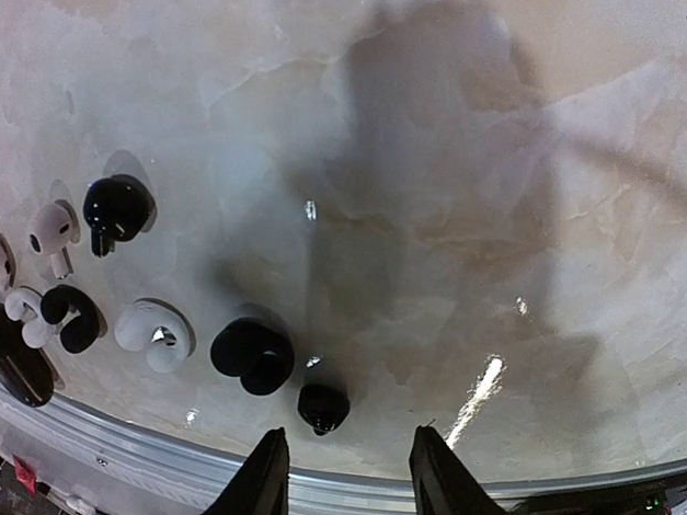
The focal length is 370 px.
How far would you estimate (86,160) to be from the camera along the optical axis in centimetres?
8.5

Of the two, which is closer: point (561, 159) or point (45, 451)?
point (561, 159)

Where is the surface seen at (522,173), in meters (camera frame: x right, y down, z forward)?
(0.039, -0.018, 0.074)

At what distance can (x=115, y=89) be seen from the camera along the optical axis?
73mm

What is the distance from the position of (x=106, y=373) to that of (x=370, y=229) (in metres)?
0.143

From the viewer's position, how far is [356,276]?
0.095 m

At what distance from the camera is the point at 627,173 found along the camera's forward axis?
7.0cm

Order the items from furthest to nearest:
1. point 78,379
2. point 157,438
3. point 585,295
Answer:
1. point 157,438
2. point 78,379
3. point 585,295

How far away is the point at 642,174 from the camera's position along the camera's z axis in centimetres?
6.9

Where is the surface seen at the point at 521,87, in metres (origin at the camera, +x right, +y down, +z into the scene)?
(0.036, -0.034, 0.064)

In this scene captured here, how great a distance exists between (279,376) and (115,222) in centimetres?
6.5

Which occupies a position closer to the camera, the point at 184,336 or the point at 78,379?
the point at 184,336

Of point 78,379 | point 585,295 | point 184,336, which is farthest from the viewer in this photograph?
point 78,379

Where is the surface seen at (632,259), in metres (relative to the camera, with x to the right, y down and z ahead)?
(0.079, 0.001, 0.081)

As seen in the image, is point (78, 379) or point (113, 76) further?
point (78, 379)

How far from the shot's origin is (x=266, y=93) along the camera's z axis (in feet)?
0.236

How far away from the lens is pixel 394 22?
0.061 m

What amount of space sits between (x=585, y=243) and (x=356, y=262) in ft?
0.195

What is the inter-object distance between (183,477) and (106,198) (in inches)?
8.44

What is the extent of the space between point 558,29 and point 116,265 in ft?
0.439

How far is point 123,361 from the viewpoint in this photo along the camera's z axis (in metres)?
0.136

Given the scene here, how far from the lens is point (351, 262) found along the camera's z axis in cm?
9.3

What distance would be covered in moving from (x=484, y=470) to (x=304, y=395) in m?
0.105
